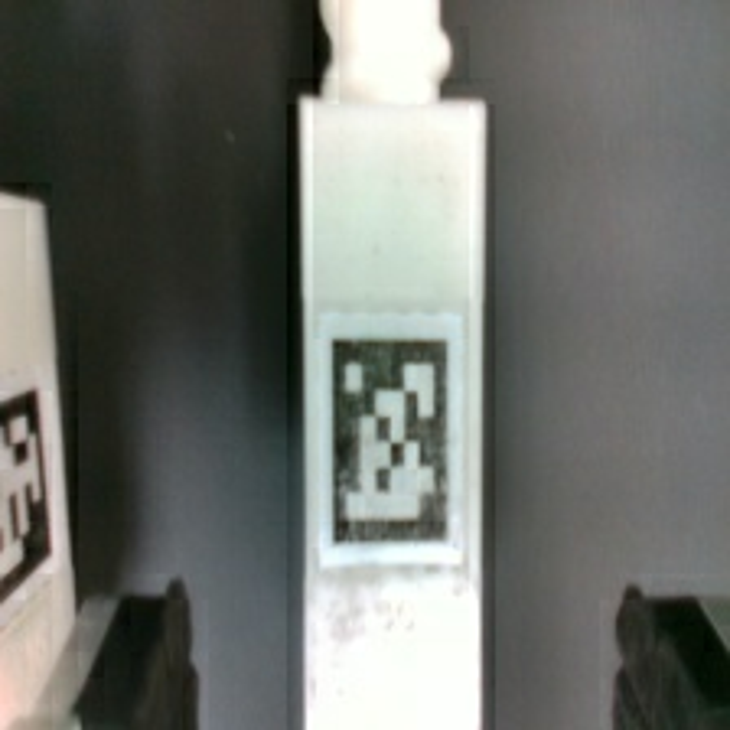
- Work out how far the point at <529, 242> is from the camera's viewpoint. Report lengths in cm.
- about 11.6 cm
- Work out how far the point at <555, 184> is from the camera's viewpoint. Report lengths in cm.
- about 11.6 cm
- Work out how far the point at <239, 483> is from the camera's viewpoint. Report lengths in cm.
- about 11.4 cm
